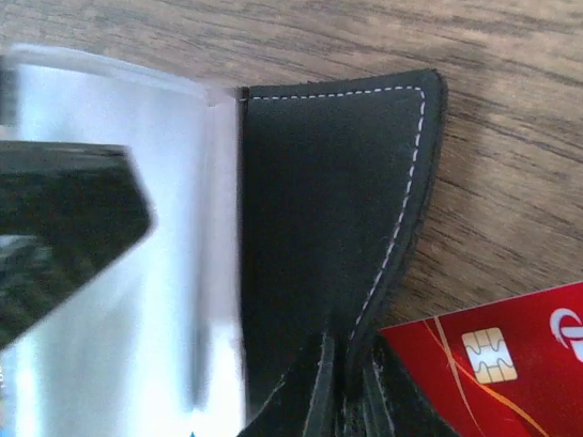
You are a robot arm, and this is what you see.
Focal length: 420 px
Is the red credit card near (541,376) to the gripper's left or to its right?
Right
